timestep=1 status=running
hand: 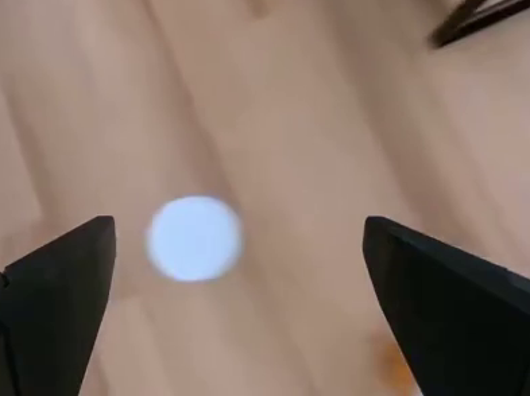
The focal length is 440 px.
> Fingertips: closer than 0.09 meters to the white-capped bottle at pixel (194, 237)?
nope
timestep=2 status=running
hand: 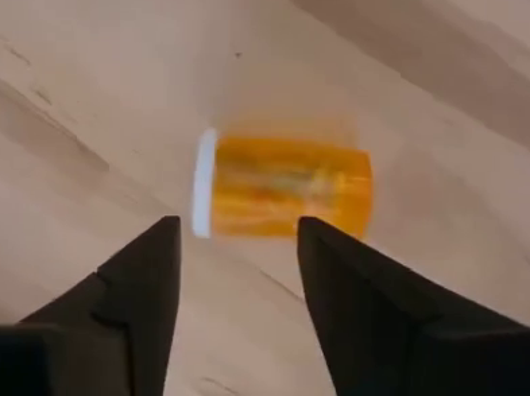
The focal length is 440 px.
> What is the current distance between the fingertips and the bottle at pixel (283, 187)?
0.057 meters
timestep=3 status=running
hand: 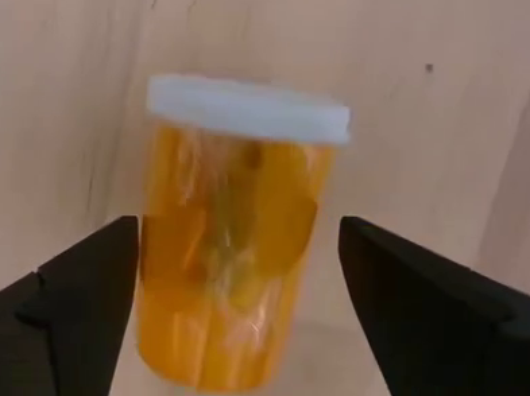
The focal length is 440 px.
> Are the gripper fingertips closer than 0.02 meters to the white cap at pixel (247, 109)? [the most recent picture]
nope
